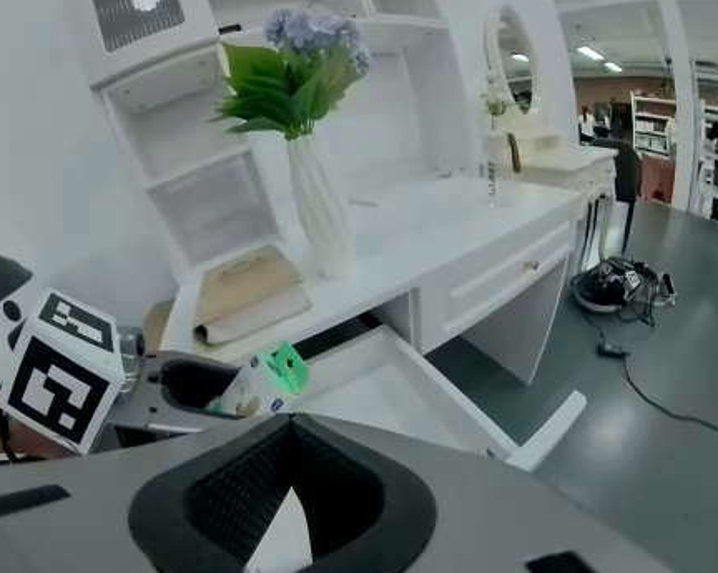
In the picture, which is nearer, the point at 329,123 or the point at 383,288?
the point at 383,288

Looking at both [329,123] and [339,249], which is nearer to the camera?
[339,249]

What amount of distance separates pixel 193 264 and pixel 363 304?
0.522 metres

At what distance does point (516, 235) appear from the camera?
0.457 metres

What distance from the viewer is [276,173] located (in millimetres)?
711

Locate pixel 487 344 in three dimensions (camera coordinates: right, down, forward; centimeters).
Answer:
(59.3, 25.9, 112.4)

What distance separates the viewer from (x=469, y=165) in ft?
2.814

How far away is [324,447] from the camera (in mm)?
80

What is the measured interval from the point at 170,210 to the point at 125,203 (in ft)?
0.466

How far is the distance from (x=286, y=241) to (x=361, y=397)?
398 millimetres

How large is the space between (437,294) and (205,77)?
742 millimetres

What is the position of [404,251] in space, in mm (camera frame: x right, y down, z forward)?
(79, -59, 436)

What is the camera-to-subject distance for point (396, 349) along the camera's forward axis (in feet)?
1.438

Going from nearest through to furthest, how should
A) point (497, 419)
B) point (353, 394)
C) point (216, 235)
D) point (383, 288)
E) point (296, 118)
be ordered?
point (296, 118)
point (383, 288)
point (353, 394)
point (216, 235)
point (497, 419)

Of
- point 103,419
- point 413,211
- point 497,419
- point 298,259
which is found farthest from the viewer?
point 497,419

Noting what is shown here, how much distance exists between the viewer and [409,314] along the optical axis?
409mm

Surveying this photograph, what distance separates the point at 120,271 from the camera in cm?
57.1

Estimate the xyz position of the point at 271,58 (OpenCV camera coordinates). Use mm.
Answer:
(-79, -247, 205)

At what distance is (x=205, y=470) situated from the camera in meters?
0.052

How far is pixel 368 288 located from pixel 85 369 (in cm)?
32.0

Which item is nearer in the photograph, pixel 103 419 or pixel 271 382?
pixel 103 419

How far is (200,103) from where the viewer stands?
1.747ft

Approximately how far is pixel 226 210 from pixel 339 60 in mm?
612
